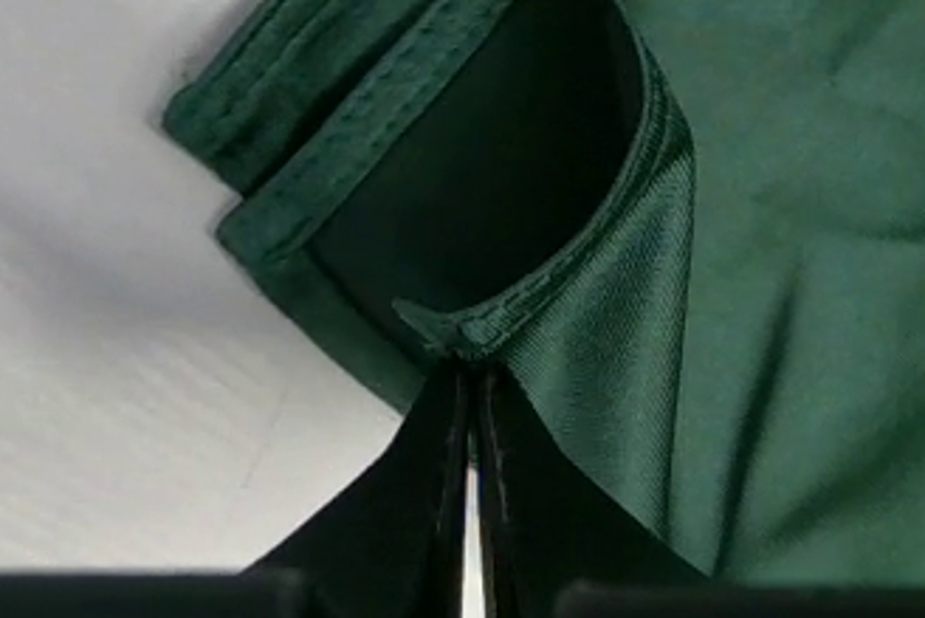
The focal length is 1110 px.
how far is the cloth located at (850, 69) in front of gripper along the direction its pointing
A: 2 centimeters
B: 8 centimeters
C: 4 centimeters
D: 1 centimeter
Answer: C: 4 centimeters
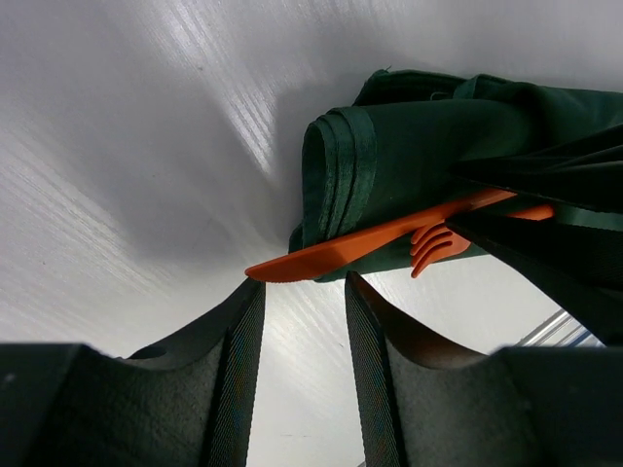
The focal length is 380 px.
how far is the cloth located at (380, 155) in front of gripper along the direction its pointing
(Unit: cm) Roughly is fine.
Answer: 2 centimeters
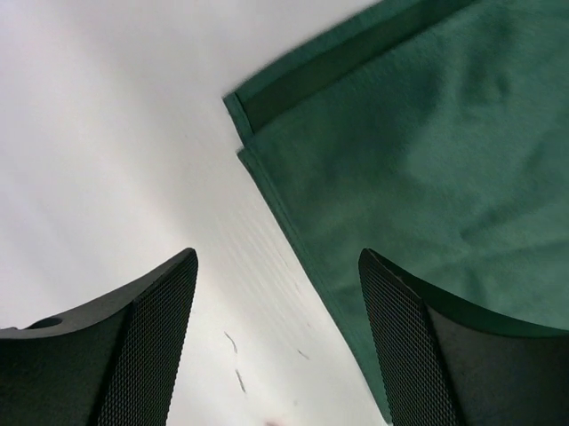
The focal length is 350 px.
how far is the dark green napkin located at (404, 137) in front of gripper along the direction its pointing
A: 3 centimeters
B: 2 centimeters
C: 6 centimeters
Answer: C: 6 centimeters
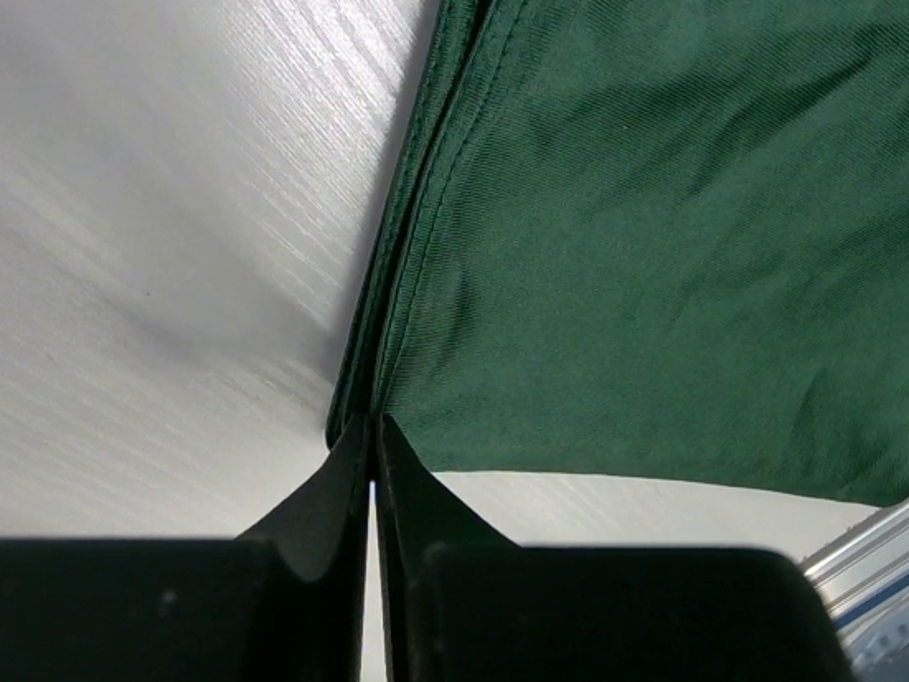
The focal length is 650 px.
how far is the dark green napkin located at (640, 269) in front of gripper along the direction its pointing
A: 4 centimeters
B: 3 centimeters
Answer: A: 4 centimeters
